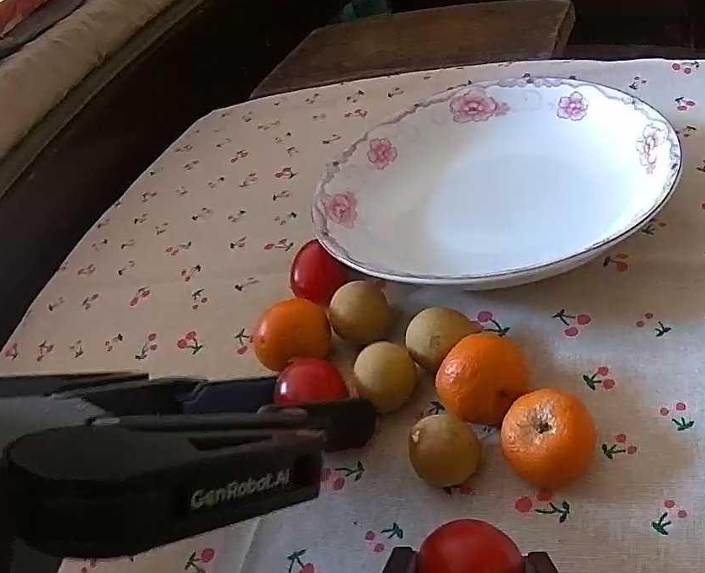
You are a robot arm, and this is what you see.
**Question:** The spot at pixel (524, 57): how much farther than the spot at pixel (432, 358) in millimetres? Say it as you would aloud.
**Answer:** Two hundred fifteen millimetres

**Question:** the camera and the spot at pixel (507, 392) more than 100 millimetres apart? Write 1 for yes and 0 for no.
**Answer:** 1

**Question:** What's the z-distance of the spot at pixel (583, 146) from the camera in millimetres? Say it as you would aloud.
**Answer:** Three hundred thirty millimetres

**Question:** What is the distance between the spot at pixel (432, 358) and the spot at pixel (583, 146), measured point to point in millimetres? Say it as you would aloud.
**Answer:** One hundred sixty-seven millimetres

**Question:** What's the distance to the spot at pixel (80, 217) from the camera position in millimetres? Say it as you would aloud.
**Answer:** Five hundred sixteen millimetres

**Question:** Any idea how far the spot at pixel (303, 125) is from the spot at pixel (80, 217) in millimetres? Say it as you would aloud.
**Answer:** Two hundred nine millimetres

